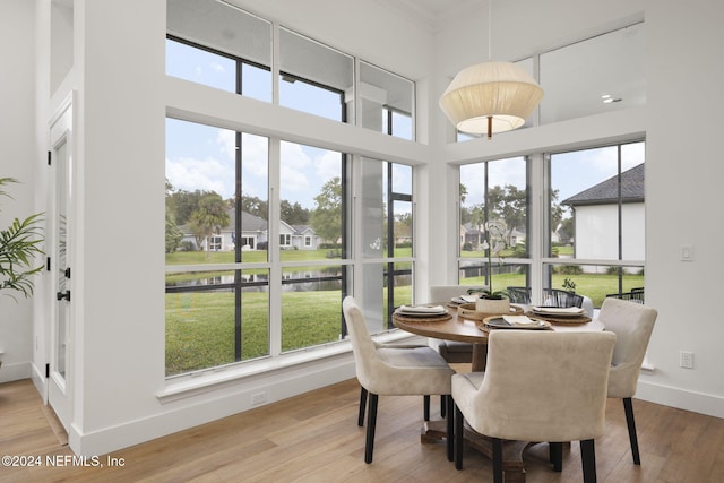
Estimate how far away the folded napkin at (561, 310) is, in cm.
251.0
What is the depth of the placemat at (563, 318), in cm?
241.8
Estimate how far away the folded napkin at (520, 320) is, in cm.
221.5
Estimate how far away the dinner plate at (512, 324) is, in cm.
218.0
